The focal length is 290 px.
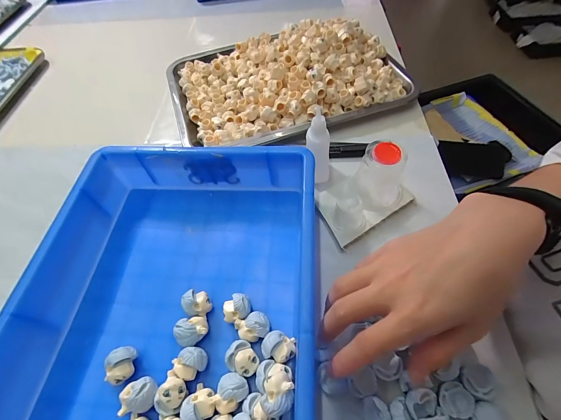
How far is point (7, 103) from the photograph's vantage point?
0.470 meters

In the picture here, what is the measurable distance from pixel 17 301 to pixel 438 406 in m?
0.340

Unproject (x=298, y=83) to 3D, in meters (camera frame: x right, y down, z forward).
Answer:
(0.025, -0.177, 0.399)

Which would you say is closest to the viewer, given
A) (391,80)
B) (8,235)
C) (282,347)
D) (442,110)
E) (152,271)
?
(282,347)

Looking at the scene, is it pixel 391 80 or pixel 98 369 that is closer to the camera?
pixel 98 369

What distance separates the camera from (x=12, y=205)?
0.367 m

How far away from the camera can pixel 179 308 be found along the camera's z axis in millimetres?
278

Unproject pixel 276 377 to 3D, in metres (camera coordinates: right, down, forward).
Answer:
(-0.003, 0.120, 0.205)

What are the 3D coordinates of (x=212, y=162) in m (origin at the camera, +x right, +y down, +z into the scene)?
(-0.075, -0.053, 0.318)

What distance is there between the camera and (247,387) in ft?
0.729

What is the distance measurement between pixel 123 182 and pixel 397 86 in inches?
15.76

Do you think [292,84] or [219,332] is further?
[292,84]

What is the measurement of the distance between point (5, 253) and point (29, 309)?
0.148m

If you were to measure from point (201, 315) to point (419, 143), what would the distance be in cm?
34.0

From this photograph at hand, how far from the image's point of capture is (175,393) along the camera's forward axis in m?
0.216

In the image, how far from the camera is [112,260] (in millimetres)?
303

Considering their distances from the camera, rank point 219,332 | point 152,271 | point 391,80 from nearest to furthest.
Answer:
point 219,332
point 152,271
point 391,80

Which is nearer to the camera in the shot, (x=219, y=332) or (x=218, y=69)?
(x=219, y=332)

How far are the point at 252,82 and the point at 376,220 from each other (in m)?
0.292

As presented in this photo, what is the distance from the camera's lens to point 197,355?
23.4 centimetres

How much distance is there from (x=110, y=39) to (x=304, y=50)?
54.2 centimetres

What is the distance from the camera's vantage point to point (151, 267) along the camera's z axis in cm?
29.9

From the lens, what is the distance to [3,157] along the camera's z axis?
40.6cm
